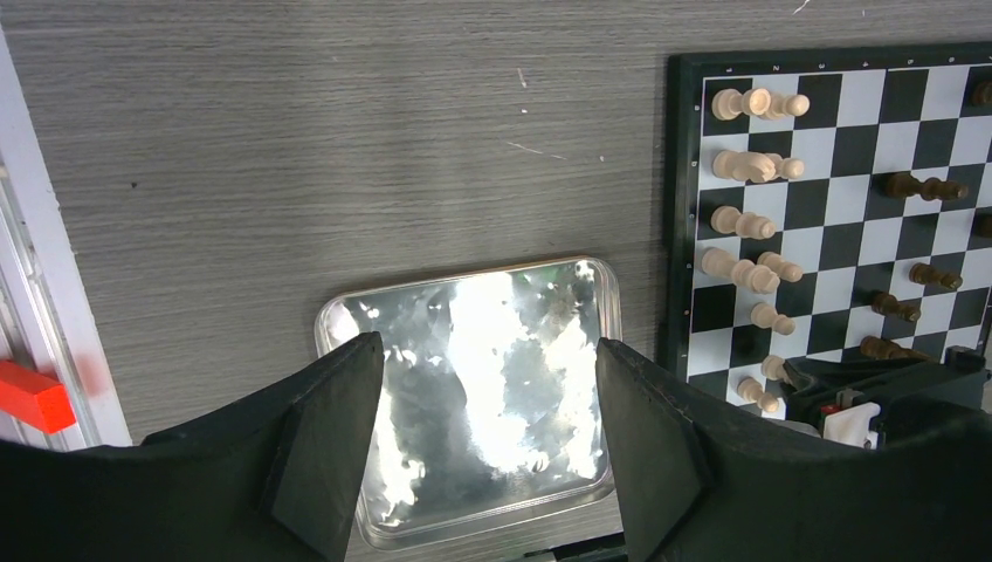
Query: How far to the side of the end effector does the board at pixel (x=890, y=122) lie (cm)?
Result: The left/right displacement of the board at pixel (x=890, y=122) relative to the tool tip is 25.9cm to the right.
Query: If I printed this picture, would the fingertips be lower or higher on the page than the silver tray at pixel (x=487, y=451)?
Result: In the picture, the fingertips appear higher than the silver tray at pixel (x=487, y=451).
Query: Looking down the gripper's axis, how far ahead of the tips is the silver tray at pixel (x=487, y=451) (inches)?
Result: The forward distance from the fingertips along the approach axis to the silver tray at pixel (x=487, y=451) is 2.0in.
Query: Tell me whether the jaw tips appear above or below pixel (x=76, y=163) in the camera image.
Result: The jaw tips appear below pixel (x=76, y=163) in the camera image.
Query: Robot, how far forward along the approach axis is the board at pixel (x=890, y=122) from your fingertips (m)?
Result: Looking down the gripper's axis, the fingertips are behind the board at pixel (x=890, y=122) by 0.205m.
